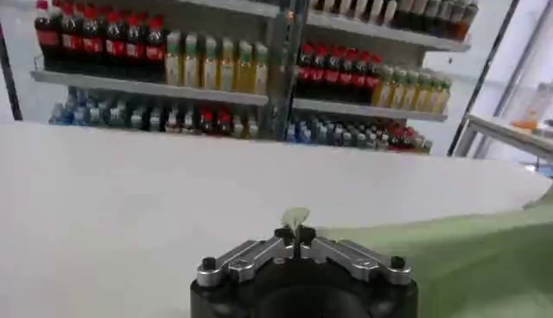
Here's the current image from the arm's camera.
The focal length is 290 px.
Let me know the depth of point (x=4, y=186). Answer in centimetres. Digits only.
33.2
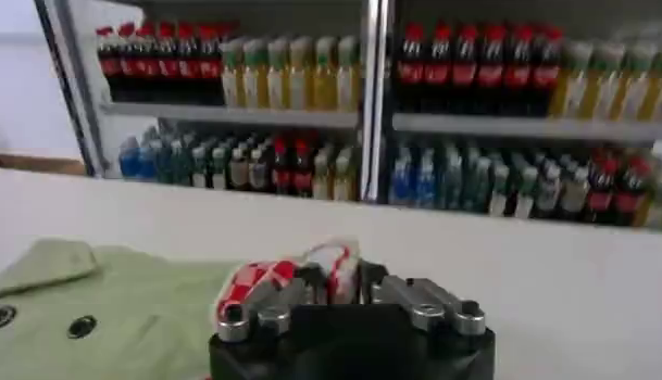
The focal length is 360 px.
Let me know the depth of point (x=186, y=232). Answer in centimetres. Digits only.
35.2
